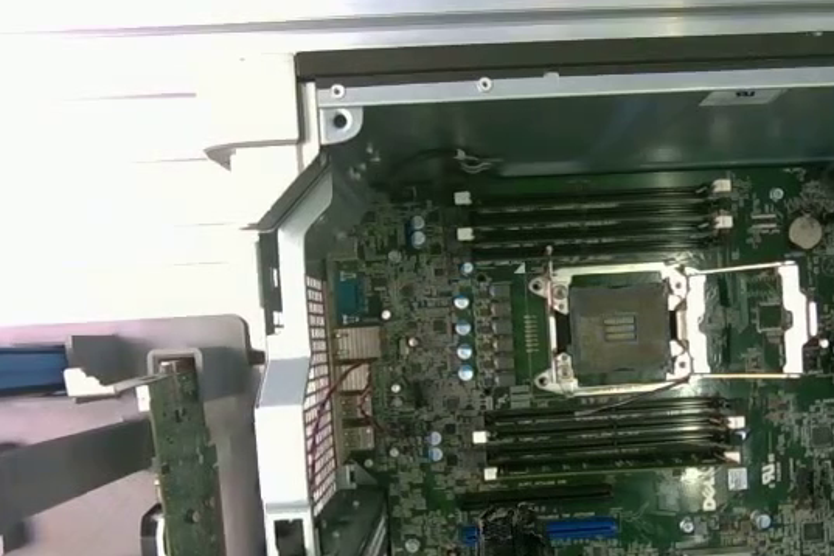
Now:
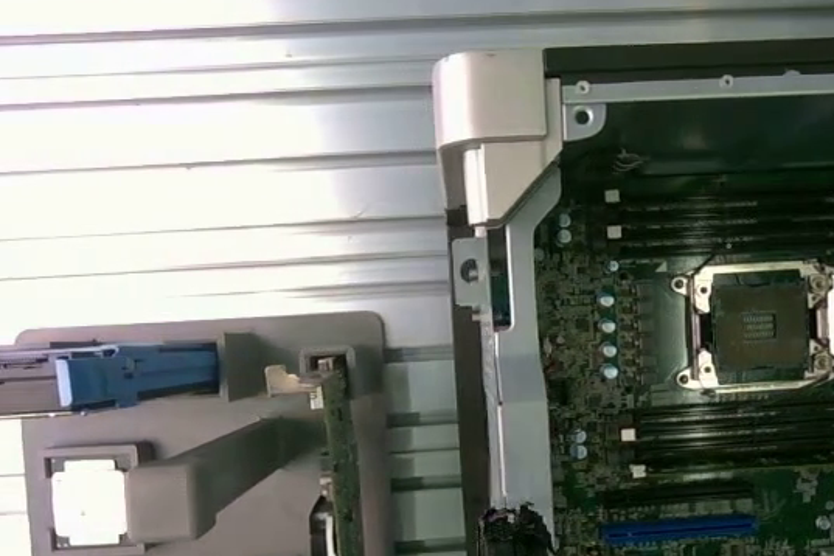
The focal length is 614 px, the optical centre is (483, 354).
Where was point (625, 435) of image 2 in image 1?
[476, 438]
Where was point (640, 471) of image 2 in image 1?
[492, 473]
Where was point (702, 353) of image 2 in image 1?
[561, 355]
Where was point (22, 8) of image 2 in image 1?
out of view
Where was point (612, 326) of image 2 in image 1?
[467, 328]
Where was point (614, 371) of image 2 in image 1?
[469, 373]
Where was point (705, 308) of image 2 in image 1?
[564, 310]
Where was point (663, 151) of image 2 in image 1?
[502, 152]
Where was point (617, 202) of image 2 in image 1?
[469, 204]
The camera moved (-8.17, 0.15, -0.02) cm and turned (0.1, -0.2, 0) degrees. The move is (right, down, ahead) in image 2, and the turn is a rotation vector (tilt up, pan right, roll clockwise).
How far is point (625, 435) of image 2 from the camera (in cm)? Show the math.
In image 1: (476, 438)
Lens distortion: small
With the camera's turn undone = (476, 438) rotated by (-0.1, 0.2, 0) degrees = (478, 439)
Shift in x = 478 - 625 = -147 px
Pixels from centre = 478 - 483 = -5 px
Depth = (focal length * move right - pixels from centre * move ahead) / shift = (614 * (-8.17) - (-5) * (-0.02)) / (-147) = (-5016.38 - 0.1) / (-147) = -5016.48 / (-147) = 34.1 cm
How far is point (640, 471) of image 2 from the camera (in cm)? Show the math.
In image 1: (492, 473)
Lens distortion: small
With the camera's turn undone = (492, 473) rotated by (-0.1, 0.2, 0) degrees = (494, 474)
Shift in x = 494 - 640 = -146 px
Pixels from centre = 494 - 483 = 11 px
Depth = (focal length * move right - pixels from centre * move ahead) / shift = (614 * (-8.17) - 11 * (-0.02)) / (-146) = (-5016.38 - (-0.22)) / (-146) = -5016.16 / (-146) = 34.4 cm
